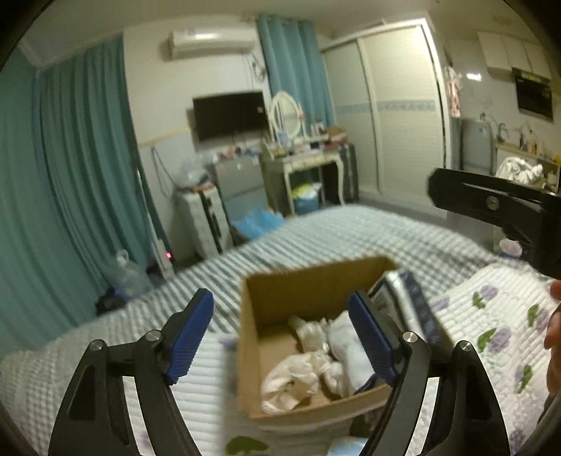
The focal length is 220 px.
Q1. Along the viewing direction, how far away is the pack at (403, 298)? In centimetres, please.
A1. ~19.2 cm

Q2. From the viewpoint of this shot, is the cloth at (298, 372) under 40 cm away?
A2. yes

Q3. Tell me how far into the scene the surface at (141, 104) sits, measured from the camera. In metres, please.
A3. ~1.362 m

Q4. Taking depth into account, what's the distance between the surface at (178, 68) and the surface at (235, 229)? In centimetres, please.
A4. ~164.6 cm

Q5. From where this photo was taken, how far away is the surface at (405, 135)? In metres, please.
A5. ~1.743 m

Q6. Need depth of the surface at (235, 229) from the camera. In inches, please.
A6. ~64.3 in

